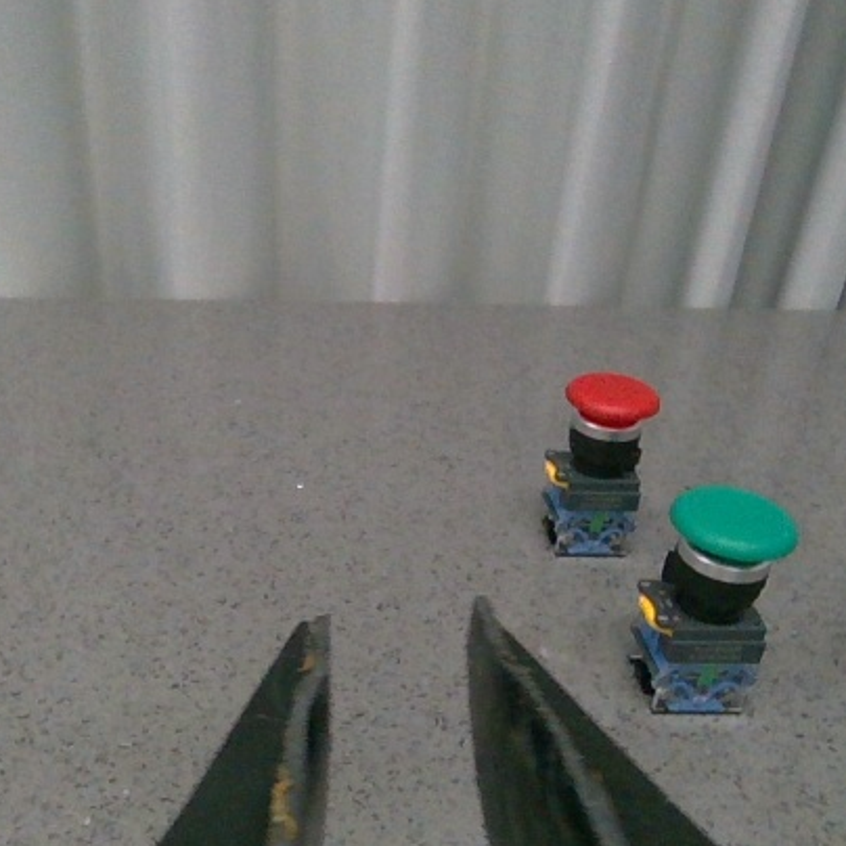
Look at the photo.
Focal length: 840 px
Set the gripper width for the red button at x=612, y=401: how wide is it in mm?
35 mm
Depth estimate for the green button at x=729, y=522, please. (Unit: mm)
271 mm
